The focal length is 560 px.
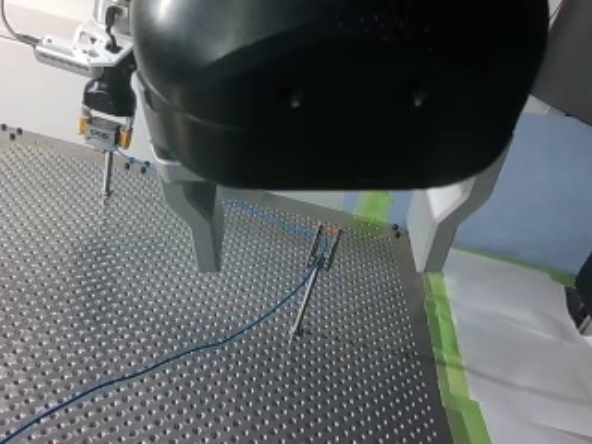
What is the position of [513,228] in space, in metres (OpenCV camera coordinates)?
(0.481, 0.015, 1.269)

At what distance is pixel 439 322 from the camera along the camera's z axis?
86.4 centimetres

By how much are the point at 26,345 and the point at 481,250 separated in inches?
37.00

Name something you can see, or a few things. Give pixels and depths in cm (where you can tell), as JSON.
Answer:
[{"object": "clip", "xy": [333, 246]}, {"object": "blue cable", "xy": [152, 365]}, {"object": "thin post", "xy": [304, 306], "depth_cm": 73.5}]

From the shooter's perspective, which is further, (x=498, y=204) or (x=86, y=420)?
(x=498, y=204)

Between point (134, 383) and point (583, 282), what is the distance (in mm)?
871

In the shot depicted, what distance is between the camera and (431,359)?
30.72 inches

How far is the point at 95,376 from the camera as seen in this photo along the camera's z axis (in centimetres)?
59.6

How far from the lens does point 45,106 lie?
4.883ft

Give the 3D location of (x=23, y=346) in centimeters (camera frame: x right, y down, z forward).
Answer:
(-29.9, 13.7, 60.4)

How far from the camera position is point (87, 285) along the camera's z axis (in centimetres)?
72.0

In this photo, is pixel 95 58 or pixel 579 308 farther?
pixel 579 308

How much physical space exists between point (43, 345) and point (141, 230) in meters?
0.284

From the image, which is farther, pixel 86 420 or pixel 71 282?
pixel 71 282

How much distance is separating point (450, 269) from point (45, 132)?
1133 mm

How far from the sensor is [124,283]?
2.437ft

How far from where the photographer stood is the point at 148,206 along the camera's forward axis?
934mm

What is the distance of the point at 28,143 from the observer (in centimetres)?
101.2
